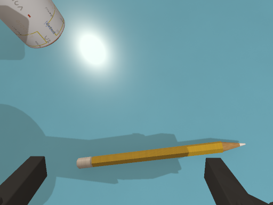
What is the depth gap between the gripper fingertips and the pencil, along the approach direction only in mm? About 31 mm.
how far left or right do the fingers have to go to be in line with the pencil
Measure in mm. Right by 22 mm.
